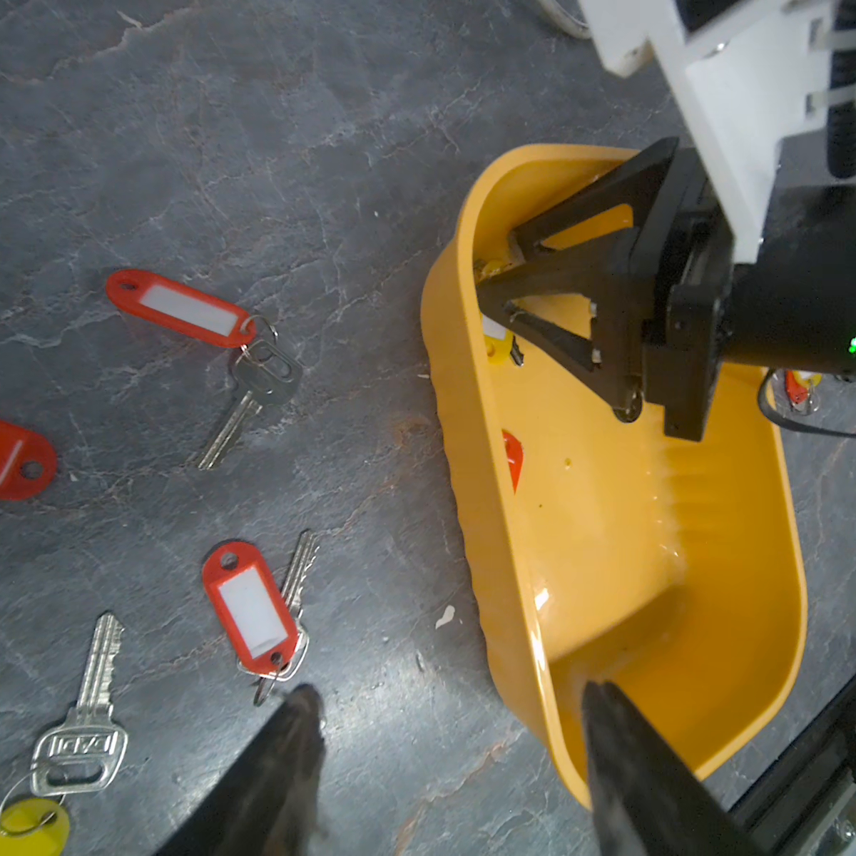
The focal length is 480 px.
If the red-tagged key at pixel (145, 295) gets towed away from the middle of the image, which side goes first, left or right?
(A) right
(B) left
B
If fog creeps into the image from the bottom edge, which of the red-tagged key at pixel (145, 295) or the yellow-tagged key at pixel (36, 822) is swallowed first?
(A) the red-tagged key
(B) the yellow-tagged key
B
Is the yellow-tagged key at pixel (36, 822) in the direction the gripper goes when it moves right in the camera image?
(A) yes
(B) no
B
